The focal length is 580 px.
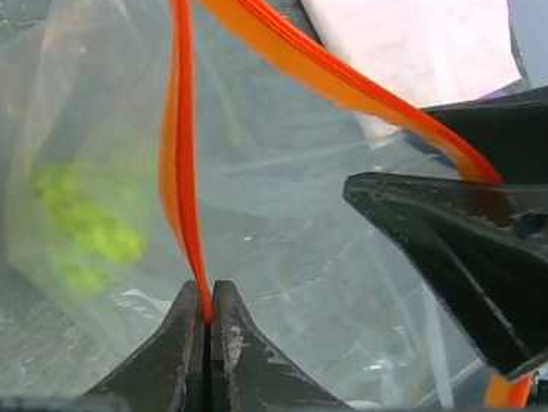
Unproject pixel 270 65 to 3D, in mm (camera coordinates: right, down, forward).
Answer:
(-4, -112, 469)

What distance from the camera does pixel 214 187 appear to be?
42.5 centimetres

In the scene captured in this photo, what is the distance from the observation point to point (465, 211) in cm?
15.8

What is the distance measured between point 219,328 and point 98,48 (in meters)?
0.334

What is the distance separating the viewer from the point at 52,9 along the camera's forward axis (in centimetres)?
37.4

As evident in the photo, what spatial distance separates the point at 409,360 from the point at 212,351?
443 millimetres

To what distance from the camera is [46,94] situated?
0.365 m

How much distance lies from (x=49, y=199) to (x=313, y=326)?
0.731ft

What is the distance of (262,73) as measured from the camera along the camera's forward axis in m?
0.464

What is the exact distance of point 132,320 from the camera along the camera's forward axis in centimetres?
37.4

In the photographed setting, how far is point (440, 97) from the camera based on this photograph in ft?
1.793

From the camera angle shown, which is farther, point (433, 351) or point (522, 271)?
point (433, 351)

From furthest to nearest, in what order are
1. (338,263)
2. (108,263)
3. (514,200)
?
(338,263) → (108,263) → (514,200)

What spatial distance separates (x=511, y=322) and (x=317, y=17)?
366 millimetres

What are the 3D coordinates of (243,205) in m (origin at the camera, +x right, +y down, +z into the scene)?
(-0.024, 0.000, 0.436)

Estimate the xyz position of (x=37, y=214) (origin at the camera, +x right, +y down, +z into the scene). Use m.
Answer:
(-0.147, 0.005, 0.348)

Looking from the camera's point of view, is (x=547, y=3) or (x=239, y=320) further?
(x=547, y=3)

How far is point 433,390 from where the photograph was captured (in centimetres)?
51.6

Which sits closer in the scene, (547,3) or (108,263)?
(108,263)

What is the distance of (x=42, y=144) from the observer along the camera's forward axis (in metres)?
0.358

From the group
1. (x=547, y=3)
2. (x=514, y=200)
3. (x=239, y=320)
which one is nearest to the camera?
(x=239, y=320)

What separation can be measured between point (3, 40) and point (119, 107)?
0.085 meters

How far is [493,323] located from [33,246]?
27.2cm
